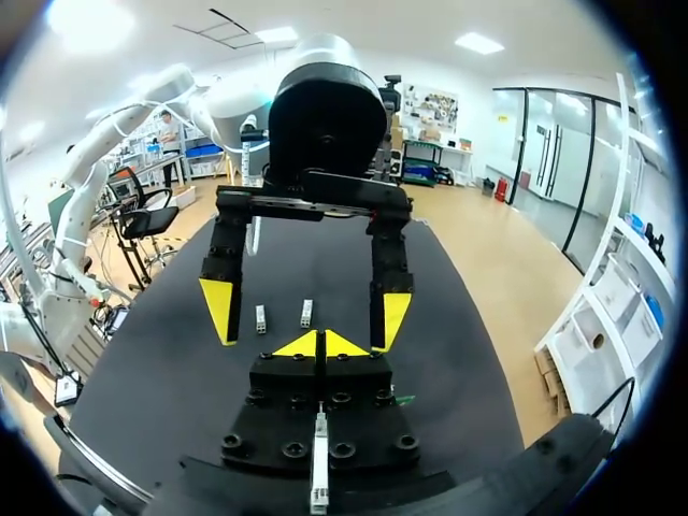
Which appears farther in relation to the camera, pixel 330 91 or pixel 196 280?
pixel 196 280

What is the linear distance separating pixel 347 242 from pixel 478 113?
15.624 feet

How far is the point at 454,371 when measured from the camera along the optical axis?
0.834 ft

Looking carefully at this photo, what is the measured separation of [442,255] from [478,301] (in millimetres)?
1204

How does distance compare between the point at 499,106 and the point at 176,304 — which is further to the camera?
the point at 499,106

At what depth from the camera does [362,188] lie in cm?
15.0

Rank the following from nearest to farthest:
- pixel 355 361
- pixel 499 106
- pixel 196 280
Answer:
pixel 355 361, pixel 196 280, pixel 499 106

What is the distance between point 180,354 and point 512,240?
9.930 feet

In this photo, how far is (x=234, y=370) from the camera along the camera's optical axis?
0.857 feet

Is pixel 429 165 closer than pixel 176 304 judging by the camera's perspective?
No

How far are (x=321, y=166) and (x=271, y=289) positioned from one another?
310 mm

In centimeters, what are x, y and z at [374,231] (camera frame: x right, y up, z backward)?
(3.2, 1.3, -15.7)

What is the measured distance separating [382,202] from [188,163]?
192.90 inches

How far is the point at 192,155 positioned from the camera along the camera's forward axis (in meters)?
3.541

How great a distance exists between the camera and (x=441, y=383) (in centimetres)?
24.2

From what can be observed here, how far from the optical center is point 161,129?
10.235 ft

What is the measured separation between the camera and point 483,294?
139.5 centimetres

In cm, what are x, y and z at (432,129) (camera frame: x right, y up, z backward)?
(191.5, 225.0, -346.6)

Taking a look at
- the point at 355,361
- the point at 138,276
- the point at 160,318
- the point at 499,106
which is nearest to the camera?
the point at 355,361

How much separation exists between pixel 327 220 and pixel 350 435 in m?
0.595

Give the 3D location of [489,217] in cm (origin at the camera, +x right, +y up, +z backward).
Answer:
(220.2, 45.3, -253.5)

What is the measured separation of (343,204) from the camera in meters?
0.151

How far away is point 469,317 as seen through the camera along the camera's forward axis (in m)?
0.335
